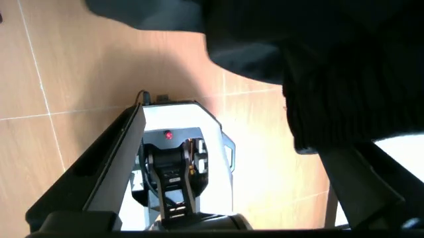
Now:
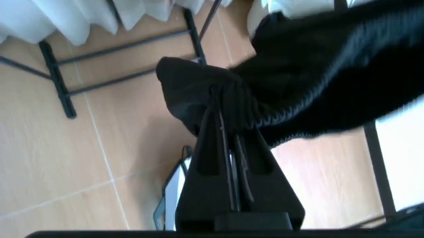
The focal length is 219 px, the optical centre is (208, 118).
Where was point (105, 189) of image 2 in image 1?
[38, 122]
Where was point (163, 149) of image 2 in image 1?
[119, 89]
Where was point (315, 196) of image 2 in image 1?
[272, 170]
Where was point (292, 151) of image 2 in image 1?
[262, 121]
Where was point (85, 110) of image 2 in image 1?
[17, 17]
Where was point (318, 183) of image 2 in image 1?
[279, 158]
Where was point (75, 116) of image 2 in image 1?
[1, 21]
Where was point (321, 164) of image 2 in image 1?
[287, 140]
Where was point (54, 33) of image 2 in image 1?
out of view
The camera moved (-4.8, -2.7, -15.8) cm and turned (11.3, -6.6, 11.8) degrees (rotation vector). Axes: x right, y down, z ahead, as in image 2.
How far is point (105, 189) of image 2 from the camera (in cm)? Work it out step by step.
In image 1: (38, 122)
Lens distortion: small
Corrected for the turn = (38, 122) rotated by (-11.3, 6.6, -11.8) degrees = (78, 195)
Parallax in x = 78 - 105 = -27 px
Pixels from centre = 78 - 208 = -130 px
Depth = (focal length * move right - pixels from centre * move ahead) / parallax = (219 * (-4.8) - (-130) * (-15.8)) / (-27) = (-1051.2 - 2054) / (-27) = -3105.2 / (-27) = 115.0 cm
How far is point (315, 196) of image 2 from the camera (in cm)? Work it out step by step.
In image 1: (272, 170)
Lens distortion: small
Corrected for the turn = (272, 170) rotated by (-11.3, 6.6, -11.8) degrees = (321, 203)
Parallax in y = 203 - 196 = 7 px, too small to triangulate
Estimated depth: about 145.9 cm
